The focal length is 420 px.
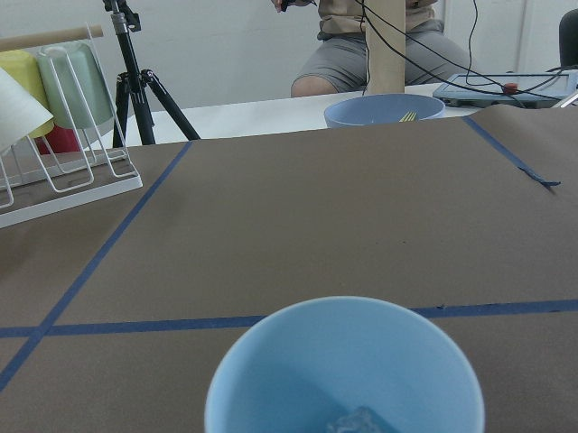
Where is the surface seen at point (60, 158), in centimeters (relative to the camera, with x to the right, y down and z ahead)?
(-33.2, -8.8, 61.0)

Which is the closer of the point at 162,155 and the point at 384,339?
the point at 384,339

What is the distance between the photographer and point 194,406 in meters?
0.224

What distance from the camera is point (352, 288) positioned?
0.294m

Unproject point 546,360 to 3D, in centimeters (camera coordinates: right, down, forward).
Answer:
(13.8, 7.6, 22.4)

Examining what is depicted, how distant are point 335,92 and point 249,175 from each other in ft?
3.000

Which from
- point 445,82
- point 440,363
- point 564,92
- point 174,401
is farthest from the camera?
point 445,82

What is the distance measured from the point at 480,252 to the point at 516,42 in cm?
248.7

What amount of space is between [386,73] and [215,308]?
1.011m

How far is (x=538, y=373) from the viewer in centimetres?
21.8

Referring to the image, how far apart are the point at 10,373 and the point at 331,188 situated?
12.23 inches

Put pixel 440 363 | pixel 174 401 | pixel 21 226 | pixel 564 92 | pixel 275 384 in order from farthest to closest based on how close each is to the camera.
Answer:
pixel 564 92 → pixel 21 226 → pixel 174 401 → pixel 275 384 → pixel 440 363

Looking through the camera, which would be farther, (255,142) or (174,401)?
(255,142)

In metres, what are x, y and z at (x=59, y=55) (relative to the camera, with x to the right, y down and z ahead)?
(-0.244, -0.173, 0.443)

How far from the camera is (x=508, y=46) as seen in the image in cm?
231.5

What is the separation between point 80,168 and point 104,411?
41.1 centimetres

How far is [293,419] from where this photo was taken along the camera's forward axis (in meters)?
0.164

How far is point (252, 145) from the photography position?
1.929 ft

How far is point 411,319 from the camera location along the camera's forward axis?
0.139m

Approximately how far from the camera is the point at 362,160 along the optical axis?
49.7 centimetres

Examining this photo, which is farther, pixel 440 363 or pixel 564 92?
pixel 564 92

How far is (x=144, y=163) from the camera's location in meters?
0.573

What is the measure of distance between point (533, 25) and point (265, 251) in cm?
256.9
